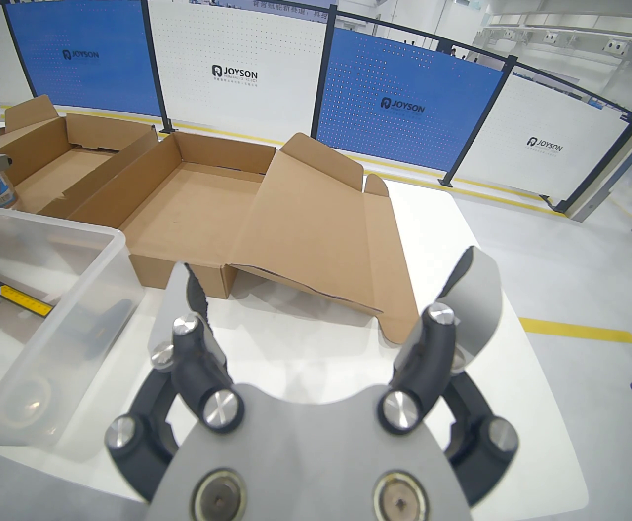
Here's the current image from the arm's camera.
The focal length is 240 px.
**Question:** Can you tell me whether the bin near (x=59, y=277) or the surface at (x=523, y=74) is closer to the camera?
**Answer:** bin near (x=59, y=277)

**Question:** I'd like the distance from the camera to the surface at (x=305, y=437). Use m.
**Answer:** 0.053

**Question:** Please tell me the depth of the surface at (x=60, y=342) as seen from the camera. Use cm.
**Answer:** 17.9

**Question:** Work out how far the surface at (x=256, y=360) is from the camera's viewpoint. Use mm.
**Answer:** 263

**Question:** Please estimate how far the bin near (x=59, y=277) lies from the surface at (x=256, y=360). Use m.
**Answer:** 0.286

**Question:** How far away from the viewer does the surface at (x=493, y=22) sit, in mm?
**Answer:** 2263

